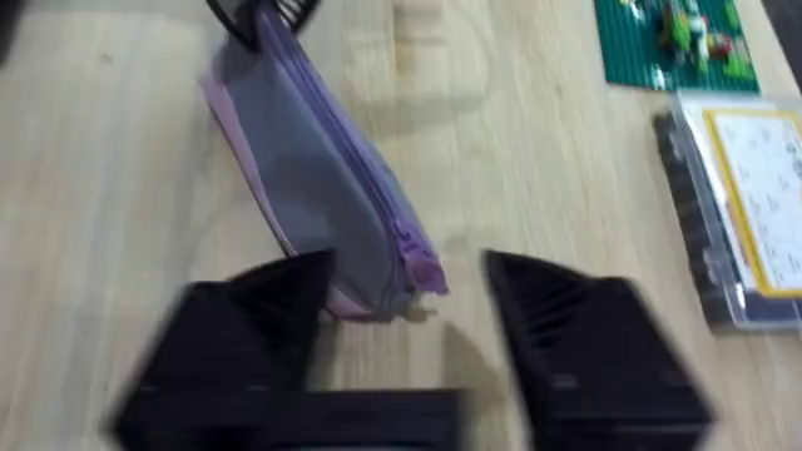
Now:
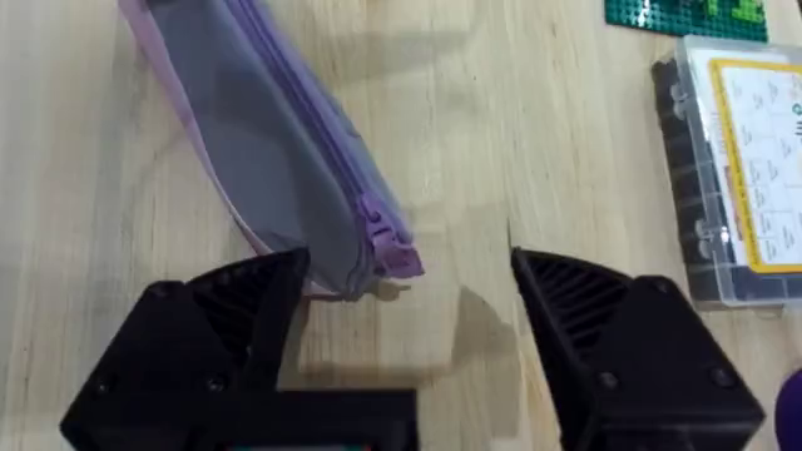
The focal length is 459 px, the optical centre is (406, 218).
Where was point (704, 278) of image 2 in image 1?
[716, 304]
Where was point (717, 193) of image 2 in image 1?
[720, 223]
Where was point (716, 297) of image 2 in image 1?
[729, 321]
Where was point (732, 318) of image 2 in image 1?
[750, 344]
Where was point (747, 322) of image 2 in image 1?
[766, 348]
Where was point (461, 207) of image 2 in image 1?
[483, 242]
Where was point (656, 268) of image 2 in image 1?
[670, 298]
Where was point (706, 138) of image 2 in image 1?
[705, 176]
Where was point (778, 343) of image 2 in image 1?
out of view
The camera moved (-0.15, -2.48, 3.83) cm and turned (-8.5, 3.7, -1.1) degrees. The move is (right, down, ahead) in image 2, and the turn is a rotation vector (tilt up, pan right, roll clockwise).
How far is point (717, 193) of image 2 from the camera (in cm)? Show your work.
Same point in image 1: (720, 223)
Lens distortion: small
With the camera's turn undone = (720, 223) rotated by (8.5, -3.7, 1.1) degrees = (681, 161)
Parallax in x = 681 - 717 = -36 px
Pixels from centre = 681 - 406 = 275 px
Depth = (focal length × move right - pixels from centre × move ahead) / parallax = (459 × (-0.15) - 275 × 3.83) / (-36) = (-68.85 - 1053.25) / (-36) = -1122.1 / (-36) = 31.2 cm
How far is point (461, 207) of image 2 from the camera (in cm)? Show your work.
Same point in image 1: (483, 242)
Lens distortion: small
With the camera's turn undone = (483, 242) rotated by (8.5, -3.7, 1.1) degrees = (453, 175)
Parallax in y = 175 - 207 = -32 px
Pixels from centre = 175 - 218 = -43 px
Depth = (focal length × move down - pixels from centre × move ahead) / parallax = (459 × (-2.48) - (-43) × 3.83) / (-32) = (-1138.32 - (-164.69)) / (-32) = -973.63 / (-32) = 30.4 cm
